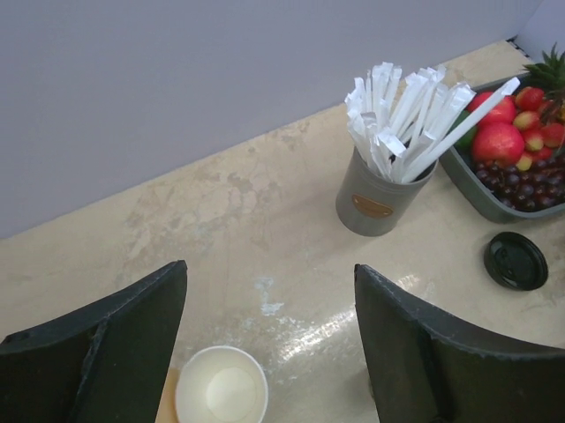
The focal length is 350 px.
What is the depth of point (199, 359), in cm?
34.0
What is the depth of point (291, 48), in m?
0.504
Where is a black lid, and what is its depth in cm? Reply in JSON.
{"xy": [515, 262], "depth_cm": 52.3}
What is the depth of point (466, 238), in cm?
54.9
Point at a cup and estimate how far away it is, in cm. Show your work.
Position in the image: (372, 203)
Endpoints: (344, 177), (410, 202)
Size in the image = √((410 − 344)² + (202 − 177)²) = 71 px
True size ≈ 9.5 cm
Depth = focal length × true size / size in the image = 350 × 9.5 / 71 = 46.8 cm
